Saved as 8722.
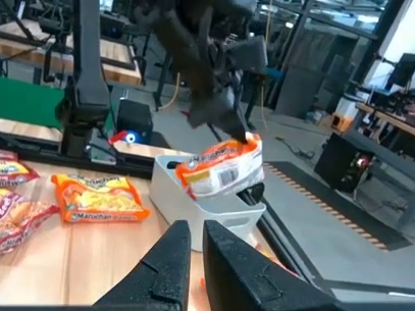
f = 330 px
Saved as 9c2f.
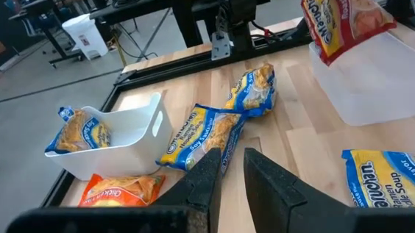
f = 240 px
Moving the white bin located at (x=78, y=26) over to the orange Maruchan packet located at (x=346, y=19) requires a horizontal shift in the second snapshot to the right.
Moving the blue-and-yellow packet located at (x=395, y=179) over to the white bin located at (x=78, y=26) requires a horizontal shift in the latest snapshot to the left.
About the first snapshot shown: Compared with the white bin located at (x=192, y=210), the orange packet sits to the left in the photo.
